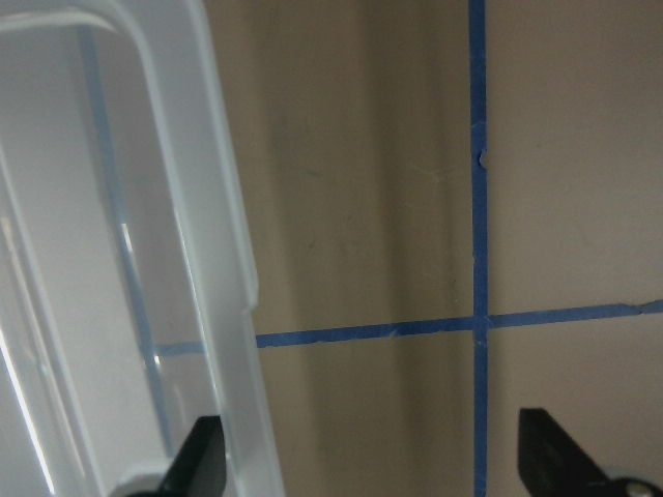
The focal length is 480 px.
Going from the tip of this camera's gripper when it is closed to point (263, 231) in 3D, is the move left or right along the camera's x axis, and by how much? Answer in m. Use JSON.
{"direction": "left", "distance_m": 0.061}

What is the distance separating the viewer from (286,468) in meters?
0.369

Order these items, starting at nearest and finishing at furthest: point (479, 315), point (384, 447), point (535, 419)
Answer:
1. point (535, 419)
2. point (479, 315)
3. point (384, 447)

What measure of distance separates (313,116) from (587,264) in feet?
0.705

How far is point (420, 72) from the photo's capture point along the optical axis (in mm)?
300

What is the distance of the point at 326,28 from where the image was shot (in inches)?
11.50

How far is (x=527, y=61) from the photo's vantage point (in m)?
0.300

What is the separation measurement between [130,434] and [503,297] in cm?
29.2

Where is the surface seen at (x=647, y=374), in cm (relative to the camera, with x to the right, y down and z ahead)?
(23.3, 9.7, 35.7)

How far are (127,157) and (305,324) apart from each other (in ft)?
0.530

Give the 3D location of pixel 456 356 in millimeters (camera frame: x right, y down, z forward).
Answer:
(86, 81, 349)

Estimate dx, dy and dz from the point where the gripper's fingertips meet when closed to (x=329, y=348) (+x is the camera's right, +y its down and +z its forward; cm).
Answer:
(-1.6, 1.4, 18.5)

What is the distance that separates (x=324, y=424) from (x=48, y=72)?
0.988 ft

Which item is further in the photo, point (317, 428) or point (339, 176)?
point (317, 428)

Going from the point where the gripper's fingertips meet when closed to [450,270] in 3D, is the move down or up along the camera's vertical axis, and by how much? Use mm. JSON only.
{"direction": "up", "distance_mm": 42}

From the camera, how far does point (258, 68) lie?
29.7 centimetres

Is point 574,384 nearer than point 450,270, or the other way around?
point 450,270

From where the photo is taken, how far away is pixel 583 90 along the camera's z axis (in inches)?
12.00

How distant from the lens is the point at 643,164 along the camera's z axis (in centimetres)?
31.7

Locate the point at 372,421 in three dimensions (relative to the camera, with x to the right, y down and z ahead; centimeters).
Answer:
(2.6, 13.3, 36.1)

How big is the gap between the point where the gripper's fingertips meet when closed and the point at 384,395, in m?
0.204

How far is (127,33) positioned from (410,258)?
0.228 meters

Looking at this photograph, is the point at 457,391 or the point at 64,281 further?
the point at 457,391

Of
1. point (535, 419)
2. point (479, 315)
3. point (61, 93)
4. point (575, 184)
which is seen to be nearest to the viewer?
point (535, 419)

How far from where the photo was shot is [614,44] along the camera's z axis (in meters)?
0.298

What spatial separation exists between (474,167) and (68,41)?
26.5 cm

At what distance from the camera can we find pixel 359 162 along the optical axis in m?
0.313
